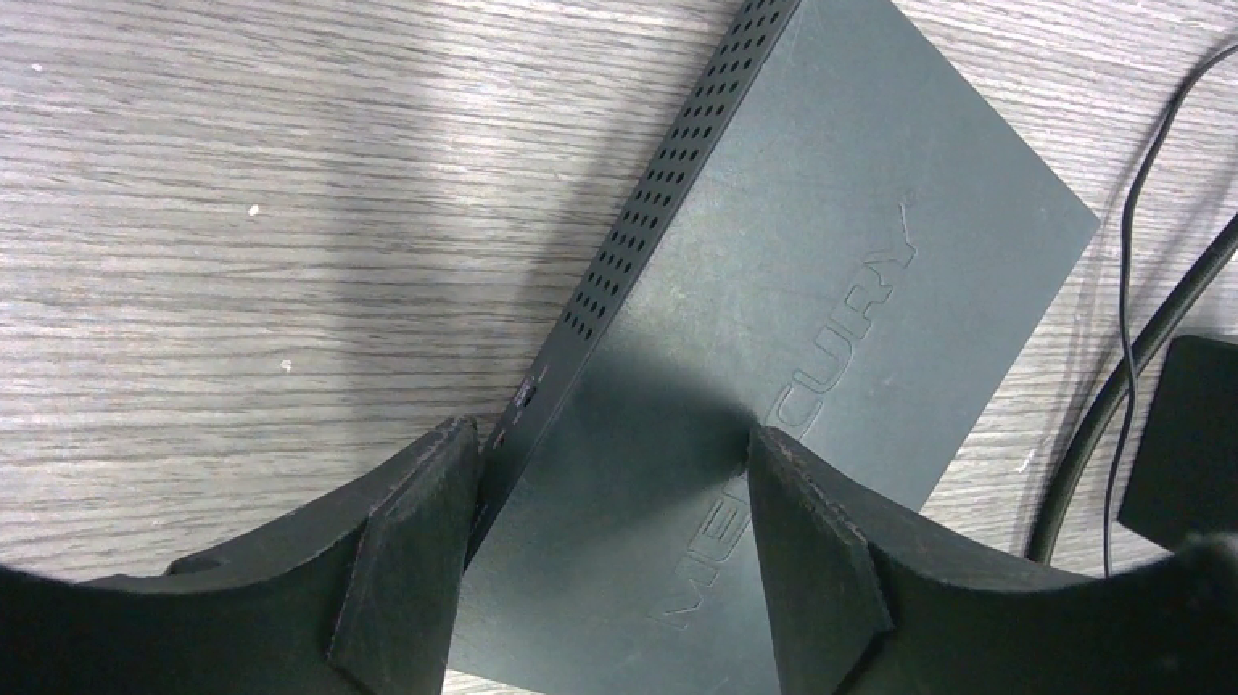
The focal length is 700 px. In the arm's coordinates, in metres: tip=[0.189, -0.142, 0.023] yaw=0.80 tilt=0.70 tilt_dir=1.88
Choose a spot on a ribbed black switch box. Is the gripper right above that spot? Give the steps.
Ribbed black switch box: at (1217, 472)
Spot straight below the gripper: (610, 440)
Gap right in the picture ≈ 0.195 m
Gap up in the picture ≈ -0.035 m
Picture right, in the arm's axes = (cos(yaw), sin(yaw)) = (cos(0.80), sin(0.80)) = (0.697, 0.717)
Picture up, in the arm's axes = (-sin(yaw), cos(yaw)) = (-0.717, 0.697)
Move = gap right × picture right + gap up × picture up = 0.195 × (0.697, 0.717) + (-0.035) × (-0.717, 0.697) = (0.161, 0.115) m
Goal = tip + move = (0.189, -0.142) + (0.161, 0.115) = (0.350, -0.027) m
Distance to move = √(0.161² + 0.115²) = 0.198 m
Lined up (within 0.02 m)? 0.198 ≥ 0.02, so no
